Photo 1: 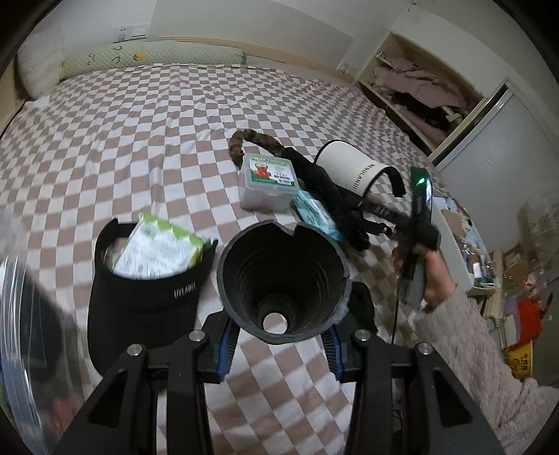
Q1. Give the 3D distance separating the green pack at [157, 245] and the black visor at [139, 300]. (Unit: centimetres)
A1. 8.3 cm

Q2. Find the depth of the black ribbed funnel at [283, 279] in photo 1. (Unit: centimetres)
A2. 12.8 cm

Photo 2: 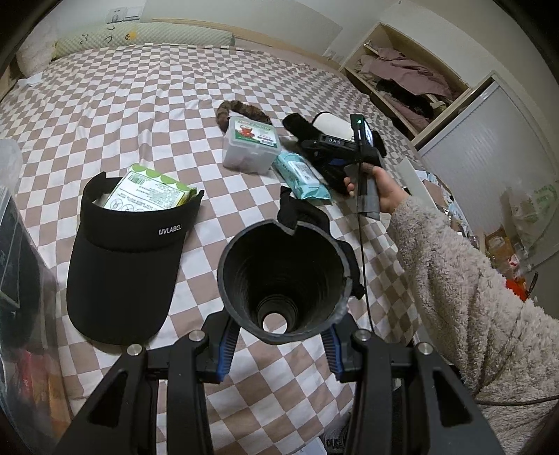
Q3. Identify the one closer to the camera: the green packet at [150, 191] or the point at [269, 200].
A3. the green packet at [150, 191]

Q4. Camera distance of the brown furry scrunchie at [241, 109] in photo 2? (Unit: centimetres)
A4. 47.5 cm

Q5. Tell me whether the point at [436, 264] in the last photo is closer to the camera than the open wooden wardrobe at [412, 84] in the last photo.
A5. yes

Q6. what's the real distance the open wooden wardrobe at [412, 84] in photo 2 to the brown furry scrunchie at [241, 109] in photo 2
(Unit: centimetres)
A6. 117.2 cm

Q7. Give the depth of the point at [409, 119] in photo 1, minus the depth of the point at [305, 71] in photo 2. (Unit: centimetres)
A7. 15.8 cm

